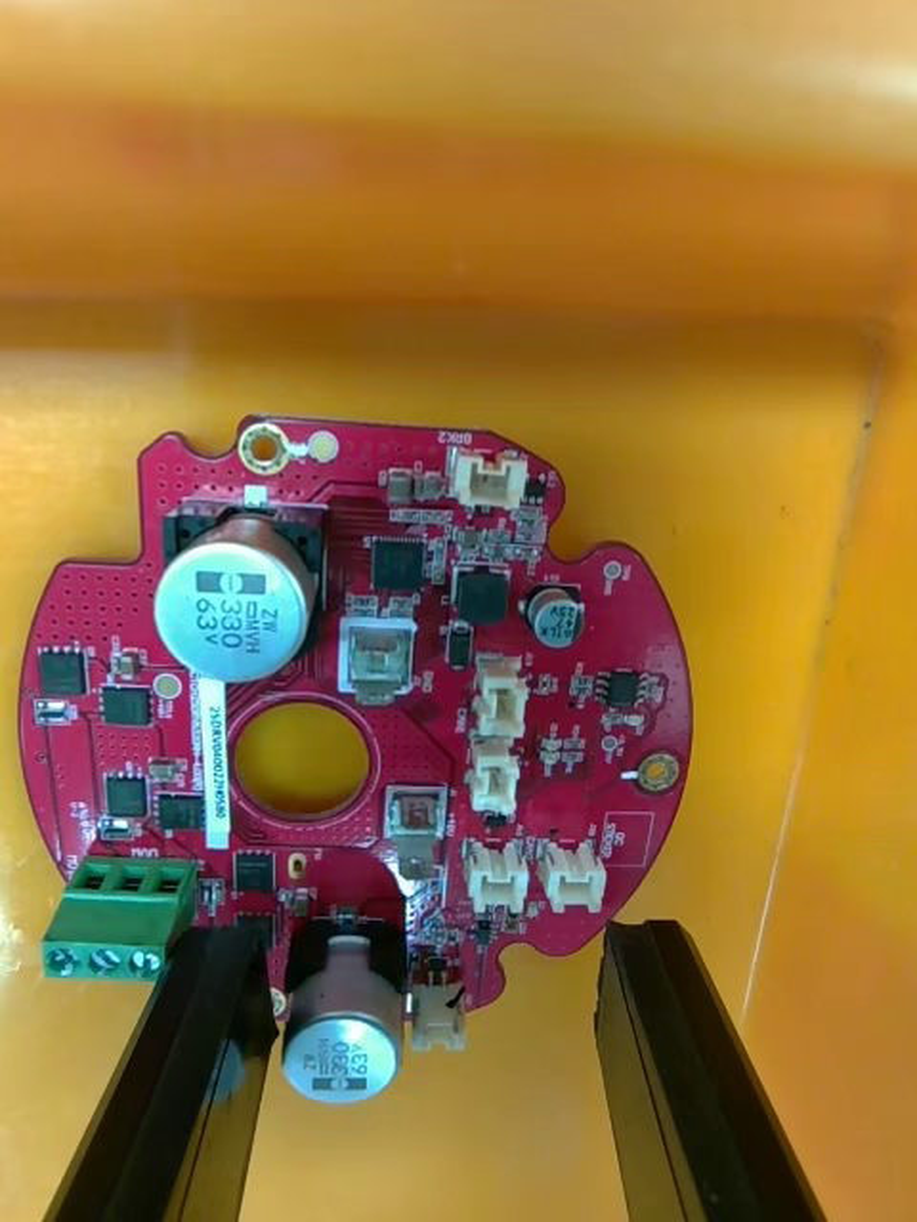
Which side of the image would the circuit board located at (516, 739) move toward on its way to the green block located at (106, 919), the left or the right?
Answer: Left.
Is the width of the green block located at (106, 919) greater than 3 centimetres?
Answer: No.
